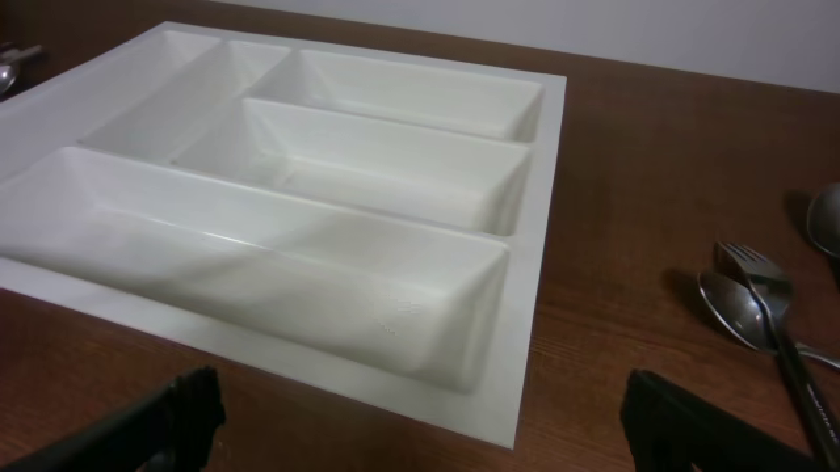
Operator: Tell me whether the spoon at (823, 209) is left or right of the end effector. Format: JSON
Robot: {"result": "right"}
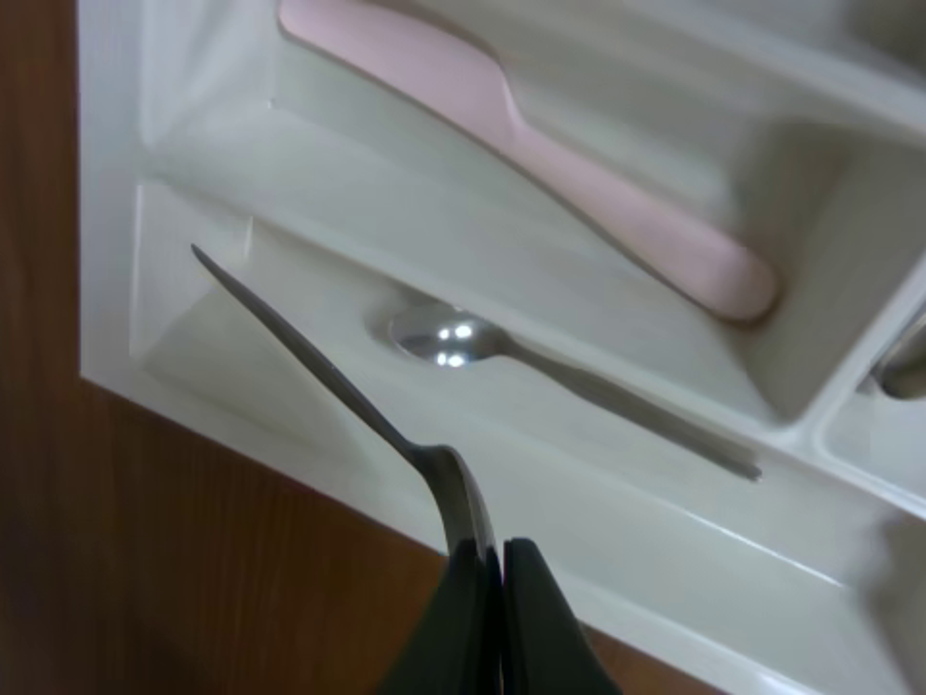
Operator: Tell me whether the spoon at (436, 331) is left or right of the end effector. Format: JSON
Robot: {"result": "left"}
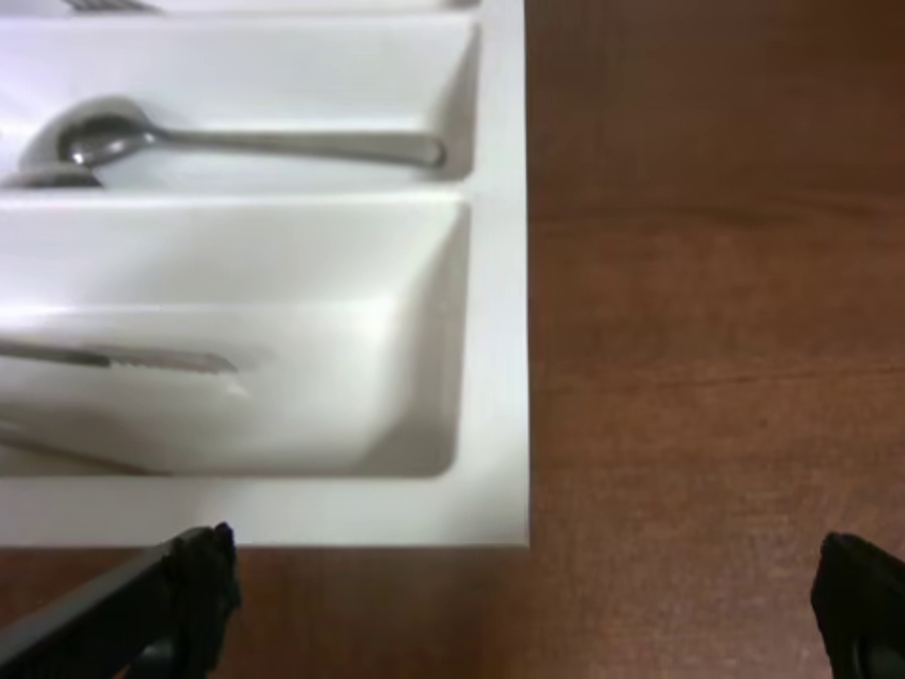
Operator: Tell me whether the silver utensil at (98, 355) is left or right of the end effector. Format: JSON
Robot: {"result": "left"}
